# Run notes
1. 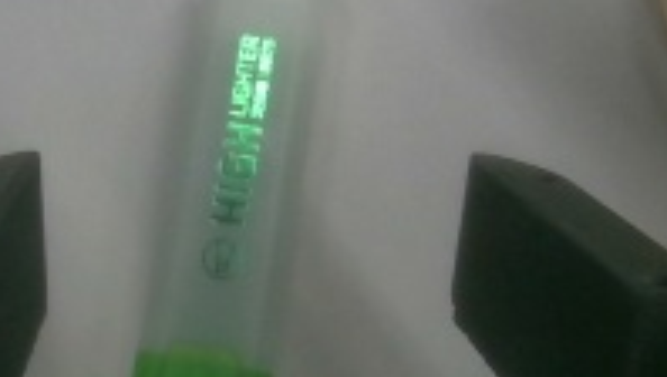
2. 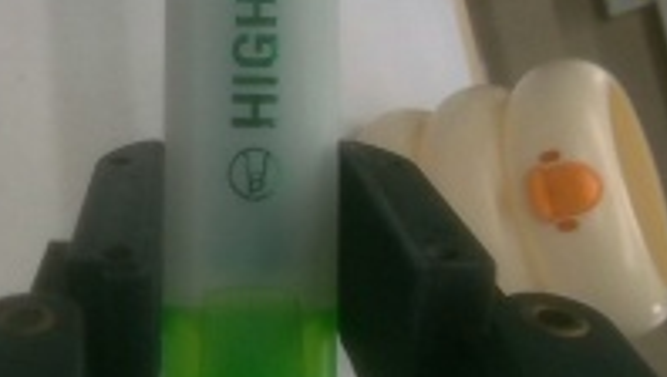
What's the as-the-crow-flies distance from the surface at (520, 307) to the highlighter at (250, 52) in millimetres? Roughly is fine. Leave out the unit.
38

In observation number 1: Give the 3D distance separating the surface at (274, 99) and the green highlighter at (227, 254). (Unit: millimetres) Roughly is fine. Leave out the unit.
30

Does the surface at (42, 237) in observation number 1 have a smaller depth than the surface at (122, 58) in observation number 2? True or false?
true

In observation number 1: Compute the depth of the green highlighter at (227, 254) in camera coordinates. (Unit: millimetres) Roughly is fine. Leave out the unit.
129

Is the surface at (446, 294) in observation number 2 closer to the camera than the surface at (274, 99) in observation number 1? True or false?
true

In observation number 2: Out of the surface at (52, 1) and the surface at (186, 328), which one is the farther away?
surface at (52, 1)

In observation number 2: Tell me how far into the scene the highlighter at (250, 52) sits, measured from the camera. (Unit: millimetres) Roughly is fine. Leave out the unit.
82

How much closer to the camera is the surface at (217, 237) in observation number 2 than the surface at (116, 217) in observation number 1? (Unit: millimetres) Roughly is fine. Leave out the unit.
60

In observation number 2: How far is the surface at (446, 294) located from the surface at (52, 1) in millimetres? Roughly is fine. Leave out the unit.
154

